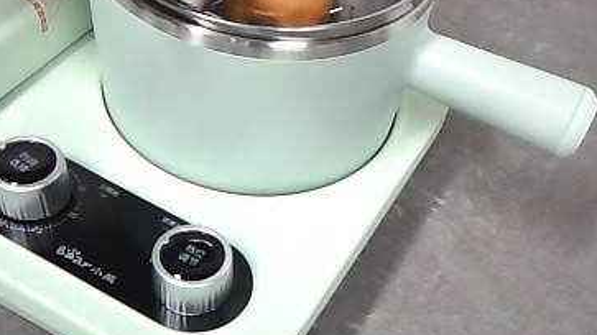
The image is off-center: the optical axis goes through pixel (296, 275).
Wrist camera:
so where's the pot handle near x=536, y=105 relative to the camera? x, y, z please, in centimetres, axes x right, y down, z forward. (10.2, -7.2, 31.4)
